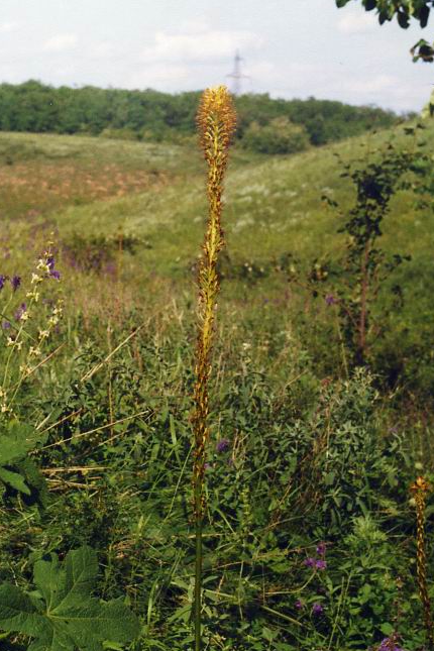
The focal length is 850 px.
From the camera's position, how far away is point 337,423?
13.9 ft

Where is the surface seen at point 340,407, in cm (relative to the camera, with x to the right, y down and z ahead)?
(63, 42, 431)

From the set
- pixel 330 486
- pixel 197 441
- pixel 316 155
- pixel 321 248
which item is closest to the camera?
pixel 197 441

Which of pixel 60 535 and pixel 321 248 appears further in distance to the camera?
pixel 321 248

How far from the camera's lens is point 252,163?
1637 inches

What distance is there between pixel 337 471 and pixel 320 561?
59cm

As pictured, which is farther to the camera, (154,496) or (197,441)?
(154,496)

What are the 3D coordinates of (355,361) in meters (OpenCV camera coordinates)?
(1.14, 0.30, 6.94)

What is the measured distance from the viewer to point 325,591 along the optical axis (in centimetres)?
350

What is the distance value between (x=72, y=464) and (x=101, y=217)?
78.6 feet

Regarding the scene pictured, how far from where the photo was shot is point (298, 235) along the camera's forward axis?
680 inches

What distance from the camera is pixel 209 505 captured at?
3520mm

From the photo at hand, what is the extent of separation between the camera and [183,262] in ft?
47.8

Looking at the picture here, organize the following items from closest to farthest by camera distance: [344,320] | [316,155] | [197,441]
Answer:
[197,441], [344,320], [316,155]

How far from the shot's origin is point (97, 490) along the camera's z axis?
353 centimetres

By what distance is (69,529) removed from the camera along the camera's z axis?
10.6 ft

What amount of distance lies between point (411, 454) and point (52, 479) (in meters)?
2.01

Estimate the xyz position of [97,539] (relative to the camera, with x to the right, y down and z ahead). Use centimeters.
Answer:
(-46, 83, 327)

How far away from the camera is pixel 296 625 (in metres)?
3.33

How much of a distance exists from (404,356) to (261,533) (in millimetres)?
4578

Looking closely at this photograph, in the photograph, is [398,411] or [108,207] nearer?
[398,411]

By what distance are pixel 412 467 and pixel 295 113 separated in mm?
43667

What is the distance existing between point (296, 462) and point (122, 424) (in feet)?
2.70
